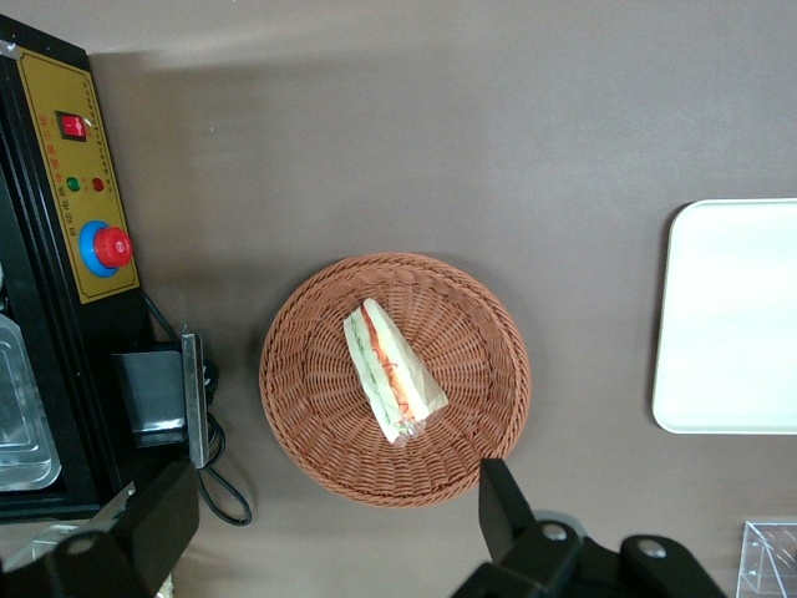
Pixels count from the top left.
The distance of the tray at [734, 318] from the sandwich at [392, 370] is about 38.5 cm.
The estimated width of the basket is 29.2 cm.
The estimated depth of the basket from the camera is 57.4 cm.
